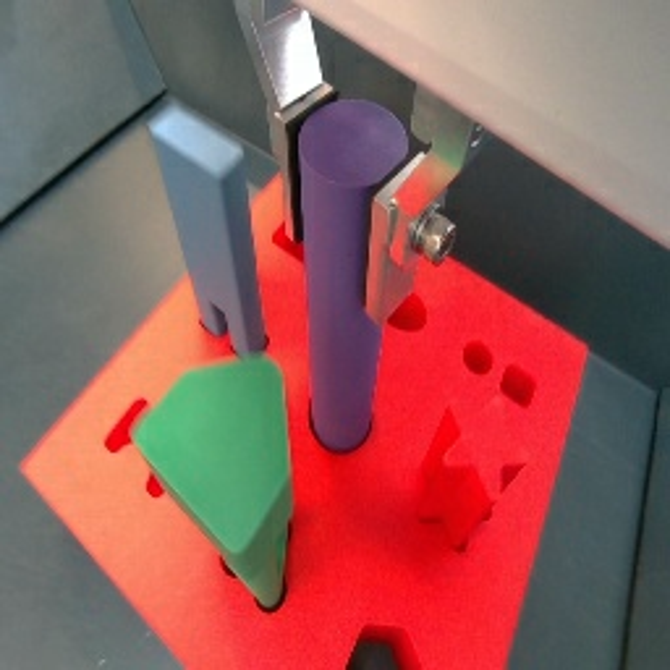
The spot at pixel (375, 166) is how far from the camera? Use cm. That's 11.9 centimetres.
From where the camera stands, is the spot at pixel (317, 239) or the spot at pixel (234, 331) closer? I'd say the spot at pixel (317, 239).
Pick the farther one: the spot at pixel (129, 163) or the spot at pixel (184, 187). It's the spot at pixel (129, 163).
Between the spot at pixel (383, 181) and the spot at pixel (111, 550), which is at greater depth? Farther: the spot at pixel (111, 550)
